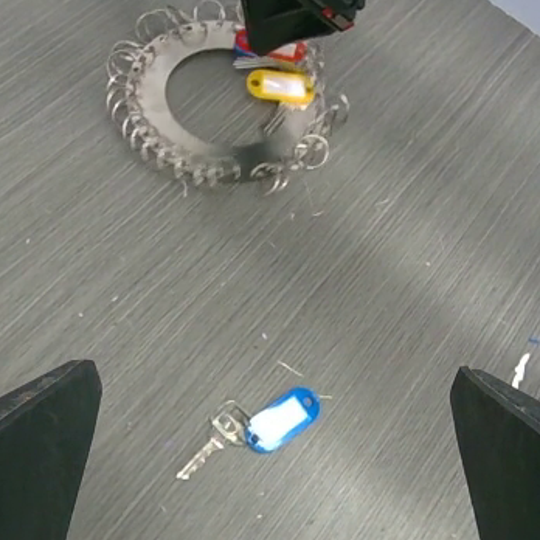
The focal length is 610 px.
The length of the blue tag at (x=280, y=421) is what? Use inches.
1.9 inches
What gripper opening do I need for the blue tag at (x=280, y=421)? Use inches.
0.9 inches
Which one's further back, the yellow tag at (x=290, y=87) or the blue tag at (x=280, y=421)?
the yellow tag
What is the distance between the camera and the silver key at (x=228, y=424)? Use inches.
13.5 inches
